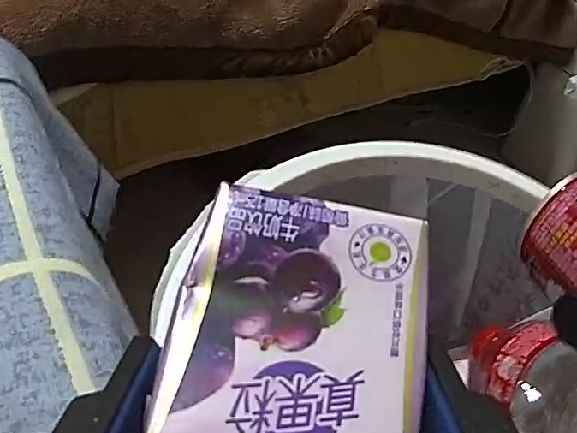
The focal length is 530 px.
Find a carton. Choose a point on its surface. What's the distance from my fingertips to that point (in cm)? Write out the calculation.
Where the fingertips would meet: pixel (281, 350), depth ≈ 13.1 cm
Carton: pixel (290, 367), depth ≈ 9.6 cm
Forward = object depth − fingertip depth = 9.6 − 13.1 = -3.5 cm
Right of the fingertips ≈ 0.2 cm
Down from the fingertips ≈ -0.6 cm
Total distance = √(forward² + right² + down²) = √((-3.5)² + 0.2² + (-0.6)²) = 3.6 cm
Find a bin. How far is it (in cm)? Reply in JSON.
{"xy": [350, 170], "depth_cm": 26.8}
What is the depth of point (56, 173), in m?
0.262
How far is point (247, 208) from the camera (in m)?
0.115
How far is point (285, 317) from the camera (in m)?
0.102
